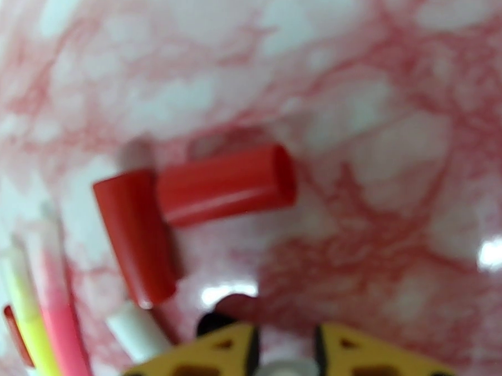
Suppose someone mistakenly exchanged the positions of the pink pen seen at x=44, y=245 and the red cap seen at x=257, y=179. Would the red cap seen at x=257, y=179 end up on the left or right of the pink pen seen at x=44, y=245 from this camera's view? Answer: Left
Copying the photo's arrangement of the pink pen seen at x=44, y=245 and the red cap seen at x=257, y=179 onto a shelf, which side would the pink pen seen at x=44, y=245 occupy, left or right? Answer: Left
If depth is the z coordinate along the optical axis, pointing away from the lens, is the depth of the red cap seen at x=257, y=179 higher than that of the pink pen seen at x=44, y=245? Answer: No
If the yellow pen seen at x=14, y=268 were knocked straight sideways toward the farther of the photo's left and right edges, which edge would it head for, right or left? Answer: Right
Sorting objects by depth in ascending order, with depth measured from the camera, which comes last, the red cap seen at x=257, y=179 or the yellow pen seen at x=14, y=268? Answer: The yellow pen
